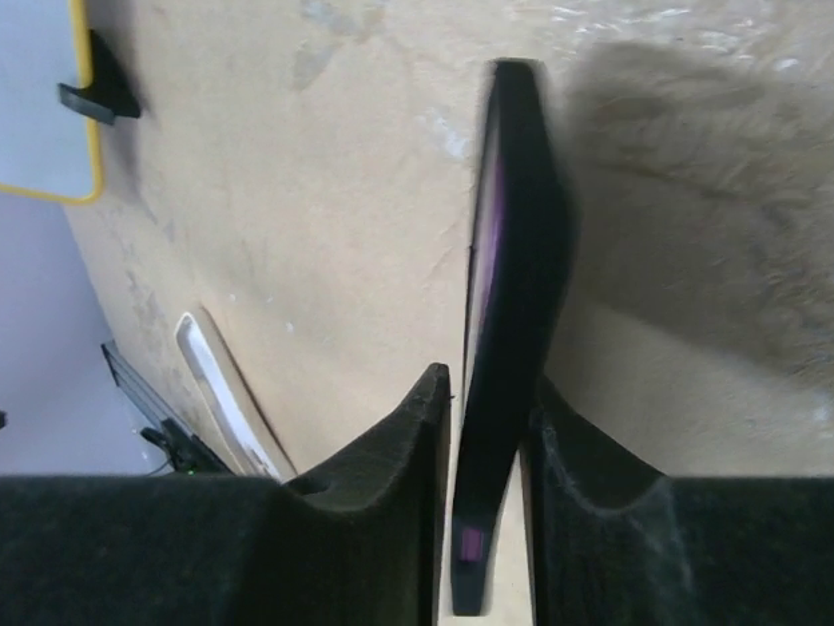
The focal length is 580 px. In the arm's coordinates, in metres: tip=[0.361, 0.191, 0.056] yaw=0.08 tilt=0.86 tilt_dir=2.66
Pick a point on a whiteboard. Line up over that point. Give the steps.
Whiteboard: at (2, 40)
Where the gripper would land: (579, 320)
Gap right in the image ≈ -0.339 m
Gap up in the image ≈ 0.069 m
Image right, in the arm's axes = (cos(yaw), sin(yaw)) = (cos(0.08), sin(0.08)) = (0.997, 0.080)
Image up, in the arm's axes = (-sin(yaw), cos(yaw)) = (-0.080, 0.997)
Move = gap right * image right + gap up * image up = -0.339 * (0.997, 0.080) + 0.069 * (-0.080, 0.997) = (-0.344, 0.042) m
New position = tip + move = (0.361, 0.191) + (-0.344, 0.042) = (0.017, 0.233) m
Length of the move = sqrt((-0.344)^2 + 0.042^2) = 0.347 m
Lined up before the move (within 0.02 m)? 0.347 >= 0.02, so no
